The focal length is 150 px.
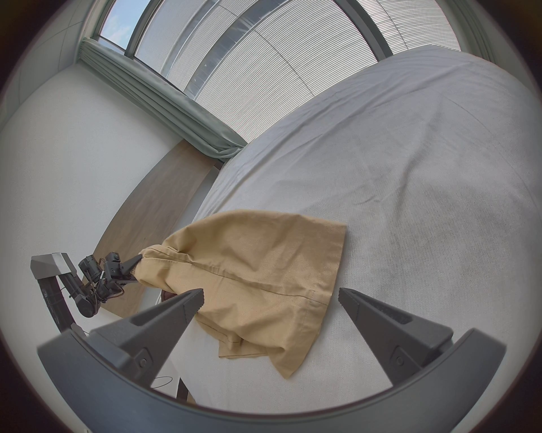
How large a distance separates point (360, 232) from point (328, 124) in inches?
15.49

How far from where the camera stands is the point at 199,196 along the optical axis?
113.5cm

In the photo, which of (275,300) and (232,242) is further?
(232,242)

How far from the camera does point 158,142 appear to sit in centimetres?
100.2

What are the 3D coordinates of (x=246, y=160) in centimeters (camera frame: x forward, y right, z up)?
(84.1, -14.7, 34.0)

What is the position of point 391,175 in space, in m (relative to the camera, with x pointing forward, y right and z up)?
(0.178, 0.183, 0.064)

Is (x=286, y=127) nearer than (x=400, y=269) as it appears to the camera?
No

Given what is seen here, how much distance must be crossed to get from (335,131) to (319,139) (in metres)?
0.052

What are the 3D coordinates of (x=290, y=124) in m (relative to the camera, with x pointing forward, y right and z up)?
(0.693, 0.104, 0.489)

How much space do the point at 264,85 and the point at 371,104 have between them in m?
0.917

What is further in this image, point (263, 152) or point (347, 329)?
point (263, 152)

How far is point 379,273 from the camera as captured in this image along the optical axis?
0.441 feet

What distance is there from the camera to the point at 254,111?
1030mm

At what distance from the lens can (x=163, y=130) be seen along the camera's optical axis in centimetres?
105.1

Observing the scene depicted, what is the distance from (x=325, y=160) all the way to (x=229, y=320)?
1.216 feet

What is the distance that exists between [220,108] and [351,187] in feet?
4.272

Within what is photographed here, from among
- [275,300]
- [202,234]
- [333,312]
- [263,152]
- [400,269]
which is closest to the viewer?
[400,269]

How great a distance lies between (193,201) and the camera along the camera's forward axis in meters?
1.086

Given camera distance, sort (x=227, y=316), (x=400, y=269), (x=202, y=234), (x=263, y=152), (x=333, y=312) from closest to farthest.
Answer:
(x=400, y=269) → (x=333, y=312) → (x=227, y=316) → (x=202, y=234) → (x=263, y=152)

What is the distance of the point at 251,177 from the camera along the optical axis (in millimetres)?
590

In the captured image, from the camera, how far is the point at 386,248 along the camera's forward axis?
14.2 centimetres

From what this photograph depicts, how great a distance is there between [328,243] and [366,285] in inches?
2.73

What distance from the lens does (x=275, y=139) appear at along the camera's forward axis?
0.699m
